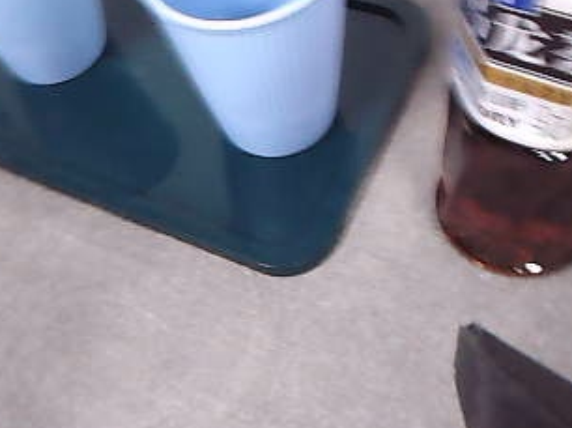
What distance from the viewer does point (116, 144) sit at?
0.41 meters

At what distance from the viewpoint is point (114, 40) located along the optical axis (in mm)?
438

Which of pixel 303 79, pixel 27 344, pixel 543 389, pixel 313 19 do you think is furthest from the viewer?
pixel 27 344

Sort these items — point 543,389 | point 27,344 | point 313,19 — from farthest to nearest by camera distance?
point 27,344, point 313,19, point 543,389

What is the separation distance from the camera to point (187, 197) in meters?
0.39

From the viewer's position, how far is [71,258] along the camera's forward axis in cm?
38.1

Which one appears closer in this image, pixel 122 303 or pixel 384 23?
pixel 122 303

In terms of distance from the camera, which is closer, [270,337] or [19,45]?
[270,337]

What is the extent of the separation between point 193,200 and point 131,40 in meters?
0.11

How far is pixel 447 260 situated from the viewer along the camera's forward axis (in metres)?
0.37

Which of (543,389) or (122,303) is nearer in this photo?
(543,389)

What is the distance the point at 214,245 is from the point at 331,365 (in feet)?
0.24

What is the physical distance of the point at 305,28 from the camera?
1.019ft

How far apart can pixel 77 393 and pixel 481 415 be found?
26.6 centimetres

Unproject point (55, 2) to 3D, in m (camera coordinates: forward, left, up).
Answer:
(0.377, 0.107, 0.098)

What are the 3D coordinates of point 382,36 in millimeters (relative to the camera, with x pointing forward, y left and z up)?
(423, -48, 89)

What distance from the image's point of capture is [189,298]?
1.207ft

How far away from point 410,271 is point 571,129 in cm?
11.7

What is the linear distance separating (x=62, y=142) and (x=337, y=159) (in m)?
0.14

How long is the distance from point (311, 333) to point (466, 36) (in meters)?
0.15

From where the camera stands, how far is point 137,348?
1.179 ft

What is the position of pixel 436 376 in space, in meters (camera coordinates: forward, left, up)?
(0.344, -0.058, -0.063)

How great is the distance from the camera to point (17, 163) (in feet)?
1.31
